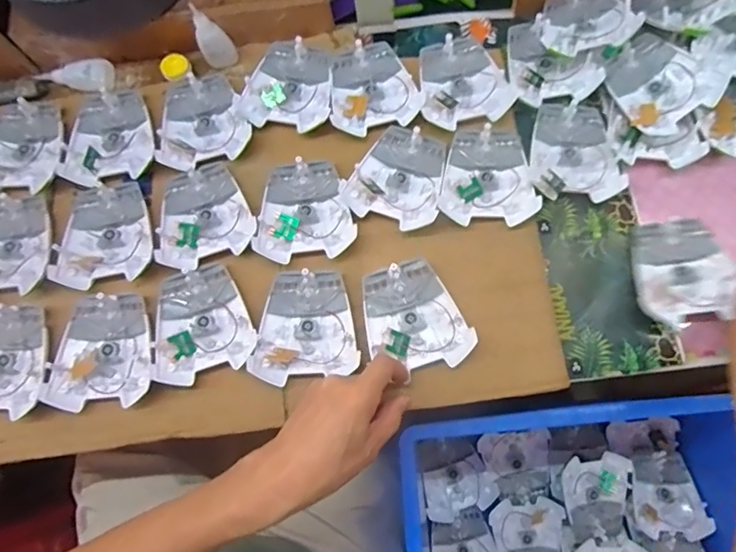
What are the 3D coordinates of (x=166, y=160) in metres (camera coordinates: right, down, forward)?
(-0.209, -0.121, 0.548)

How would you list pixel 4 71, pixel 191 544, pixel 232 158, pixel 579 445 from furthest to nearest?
pixel 579 445, pixel 4 71, pixel 232 158, pixel 191 544

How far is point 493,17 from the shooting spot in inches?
23.28

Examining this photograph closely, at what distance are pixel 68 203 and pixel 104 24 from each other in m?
0.19

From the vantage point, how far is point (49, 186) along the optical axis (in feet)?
1.84

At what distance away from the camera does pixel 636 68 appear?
1.719 feet

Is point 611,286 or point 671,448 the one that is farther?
point 671,448

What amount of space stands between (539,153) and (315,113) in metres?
0.24

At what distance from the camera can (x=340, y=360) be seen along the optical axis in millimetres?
475

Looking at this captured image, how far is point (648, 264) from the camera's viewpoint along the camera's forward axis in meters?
0.48

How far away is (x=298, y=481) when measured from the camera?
375 mm

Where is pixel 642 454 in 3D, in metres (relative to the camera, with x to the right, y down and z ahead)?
(0.384, 0.249, 0.675)

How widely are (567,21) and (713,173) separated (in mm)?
234

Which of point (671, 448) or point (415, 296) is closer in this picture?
point (415, 296)

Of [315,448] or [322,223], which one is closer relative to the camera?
[315,448]

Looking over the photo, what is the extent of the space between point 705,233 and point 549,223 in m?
0.15

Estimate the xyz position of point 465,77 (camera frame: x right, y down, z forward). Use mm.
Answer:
(110, -221, 557)

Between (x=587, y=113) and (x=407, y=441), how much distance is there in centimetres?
39.9

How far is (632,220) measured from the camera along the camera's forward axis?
50.7 cm

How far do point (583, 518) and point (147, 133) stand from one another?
712 mm

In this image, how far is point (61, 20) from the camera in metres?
0.55

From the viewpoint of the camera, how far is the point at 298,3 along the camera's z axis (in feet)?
1.86

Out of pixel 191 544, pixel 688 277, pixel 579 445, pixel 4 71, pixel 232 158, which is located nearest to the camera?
pixel 191 544
